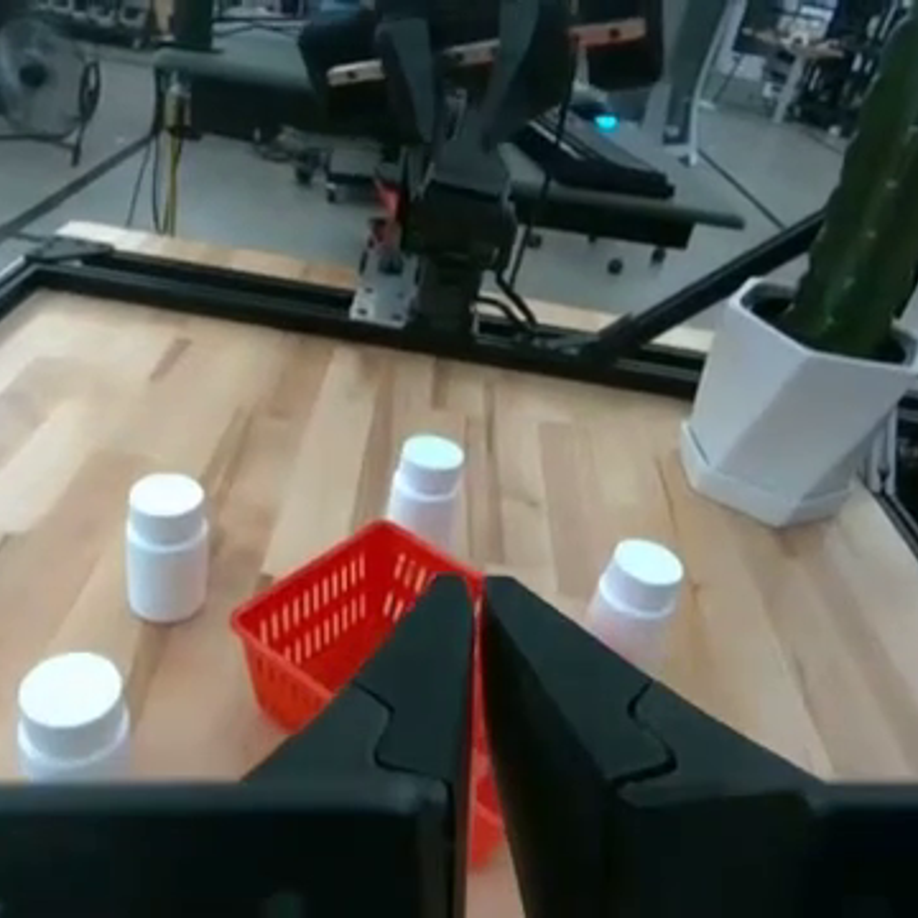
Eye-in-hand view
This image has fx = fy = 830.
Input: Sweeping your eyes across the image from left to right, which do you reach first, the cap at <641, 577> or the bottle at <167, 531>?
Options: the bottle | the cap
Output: the bottle
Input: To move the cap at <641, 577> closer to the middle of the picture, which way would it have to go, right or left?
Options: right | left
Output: left
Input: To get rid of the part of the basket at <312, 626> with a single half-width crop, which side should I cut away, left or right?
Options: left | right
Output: left
